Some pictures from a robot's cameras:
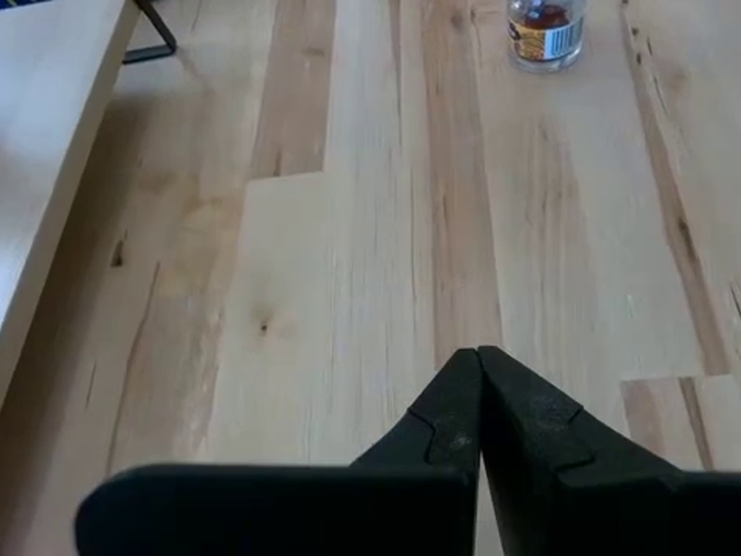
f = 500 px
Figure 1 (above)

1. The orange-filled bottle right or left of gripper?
Right
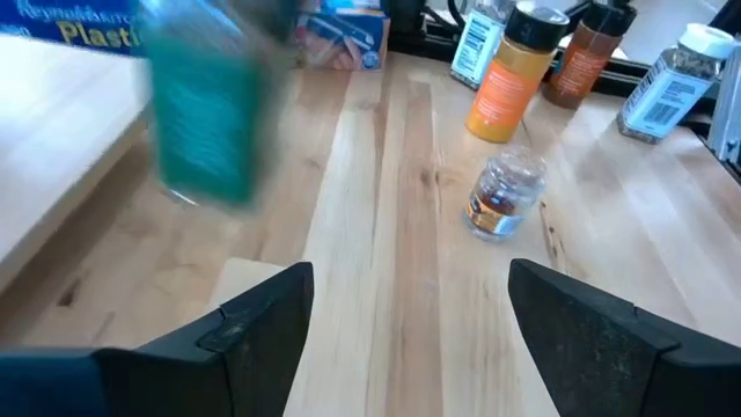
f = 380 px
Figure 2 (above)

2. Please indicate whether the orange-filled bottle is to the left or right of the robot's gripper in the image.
Right
